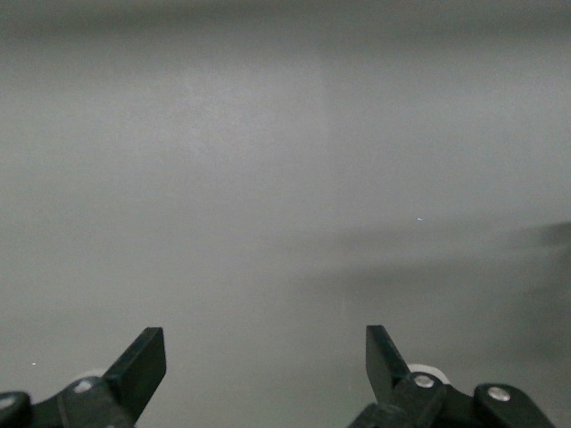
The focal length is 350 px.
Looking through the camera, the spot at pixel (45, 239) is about 57.7 centimeters away.
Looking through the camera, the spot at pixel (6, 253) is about 58.2 centimeters away.
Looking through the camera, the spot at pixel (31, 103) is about 54.2 centimeters away.
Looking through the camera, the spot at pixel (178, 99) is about 53.9 centimeters away.
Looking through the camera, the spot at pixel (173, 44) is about 52.7 centimeters away.
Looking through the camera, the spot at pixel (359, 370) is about 61.1 centimeters away.
